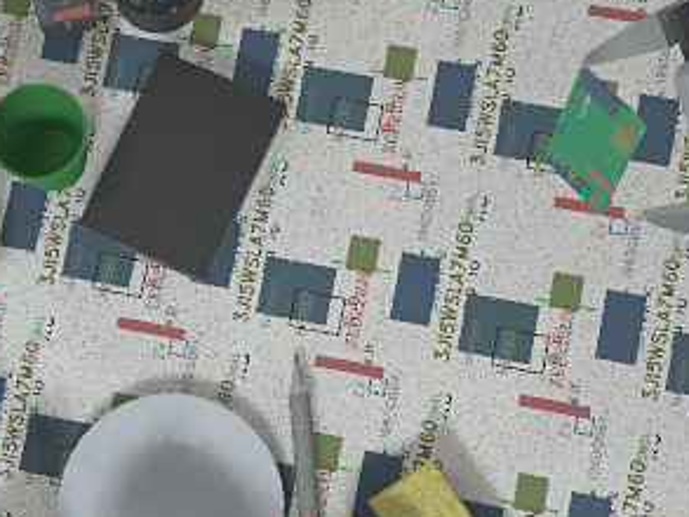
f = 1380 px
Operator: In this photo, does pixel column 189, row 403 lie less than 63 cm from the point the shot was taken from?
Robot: No
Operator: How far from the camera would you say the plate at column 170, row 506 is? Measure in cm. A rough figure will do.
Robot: 106 cm
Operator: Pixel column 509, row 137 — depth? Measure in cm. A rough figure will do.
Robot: 114 cm
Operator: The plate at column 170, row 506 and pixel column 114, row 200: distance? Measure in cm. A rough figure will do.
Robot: 25 cm
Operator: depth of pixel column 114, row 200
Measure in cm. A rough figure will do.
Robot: 109 cm
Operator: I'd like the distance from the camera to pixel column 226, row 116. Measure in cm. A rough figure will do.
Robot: 111 cm
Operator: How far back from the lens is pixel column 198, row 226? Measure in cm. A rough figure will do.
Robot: 109 cm
